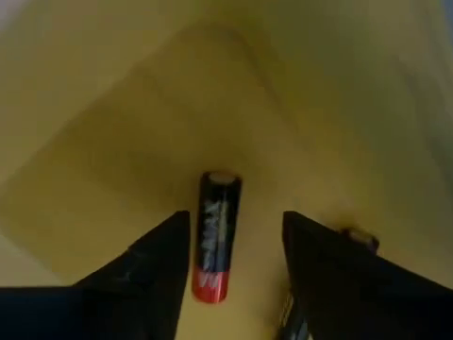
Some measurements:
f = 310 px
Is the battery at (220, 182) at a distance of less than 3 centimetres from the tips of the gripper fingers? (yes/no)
Yes.
